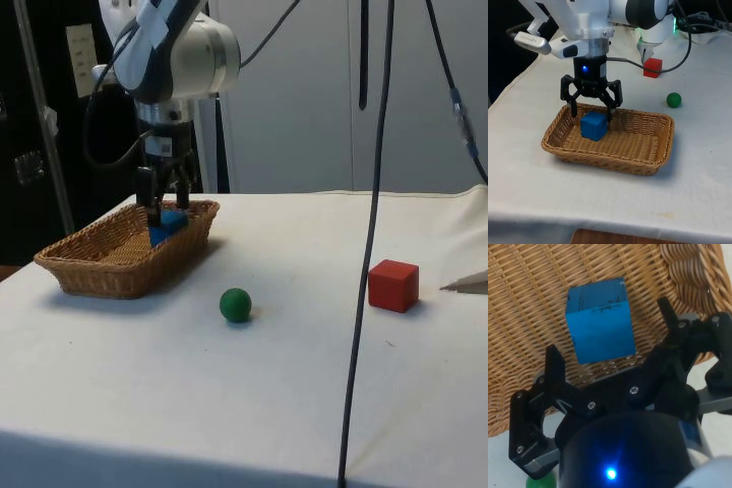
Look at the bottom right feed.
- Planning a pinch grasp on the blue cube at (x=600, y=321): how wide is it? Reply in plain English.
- The real width of the blue cube at (x=600, y=321) is roughly 4.8 cm.
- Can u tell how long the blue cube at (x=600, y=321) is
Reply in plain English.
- Measured along its longest side, the blue cube at (x=600, y=321) is about 7.0 cm.
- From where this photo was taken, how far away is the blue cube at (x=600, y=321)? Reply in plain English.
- Seen from the camera, the blue cube at (x=600, y=321) lies at a depth of 23.9 cm.
